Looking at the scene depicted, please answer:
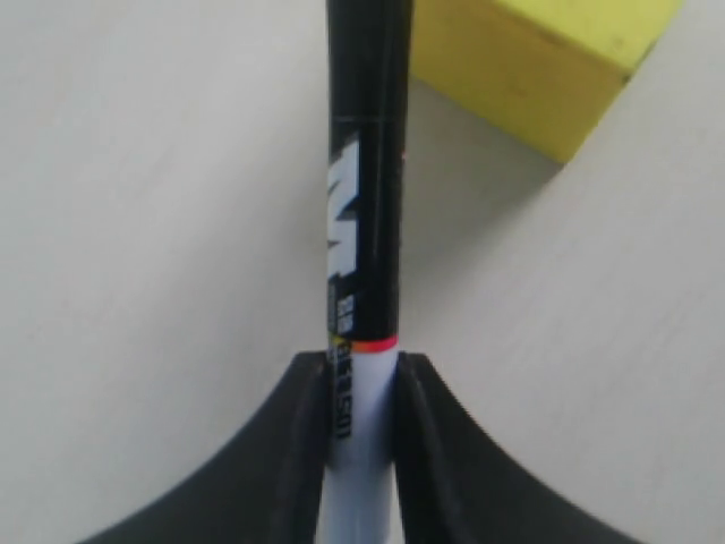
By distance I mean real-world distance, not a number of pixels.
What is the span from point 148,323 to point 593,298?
124 mm

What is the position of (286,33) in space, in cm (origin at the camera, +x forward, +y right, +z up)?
(16.9, -2.2, 6.4)

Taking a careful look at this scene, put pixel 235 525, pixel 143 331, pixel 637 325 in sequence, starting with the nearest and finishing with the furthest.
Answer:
pixel 235 525 < pixel 637 325 < pixel 143 331

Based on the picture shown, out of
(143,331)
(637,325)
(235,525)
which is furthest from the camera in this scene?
(143,331)

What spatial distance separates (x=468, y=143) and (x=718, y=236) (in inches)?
2.64

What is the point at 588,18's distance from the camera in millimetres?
104

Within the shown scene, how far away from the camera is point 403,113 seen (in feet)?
0.293

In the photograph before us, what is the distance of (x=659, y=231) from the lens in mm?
145

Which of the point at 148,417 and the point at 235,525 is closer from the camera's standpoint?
the point at 235,525

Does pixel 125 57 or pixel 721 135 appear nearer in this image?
pixel 721 135

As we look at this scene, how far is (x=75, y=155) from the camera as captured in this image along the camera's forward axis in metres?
0.175

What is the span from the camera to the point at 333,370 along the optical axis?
0.332ft

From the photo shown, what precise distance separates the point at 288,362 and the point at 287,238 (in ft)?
0.114

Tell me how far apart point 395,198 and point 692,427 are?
102mm

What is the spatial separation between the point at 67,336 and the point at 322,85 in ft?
0.348

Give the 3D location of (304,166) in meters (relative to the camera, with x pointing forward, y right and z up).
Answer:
(0.163, -0.016, 0.024)

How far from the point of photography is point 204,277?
0.163 meters

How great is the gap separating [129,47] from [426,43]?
3.83 inches

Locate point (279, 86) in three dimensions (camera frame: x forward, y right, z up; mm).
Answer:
(167, -24, 48)

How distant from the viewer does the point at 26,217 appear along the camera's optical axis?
0.574 feet

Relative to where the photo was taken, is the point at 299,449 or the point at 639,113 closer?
the point at 299,449

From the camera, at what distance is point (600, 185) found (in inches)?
5.85

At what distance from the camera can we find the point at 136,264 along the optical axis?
0.548 feet
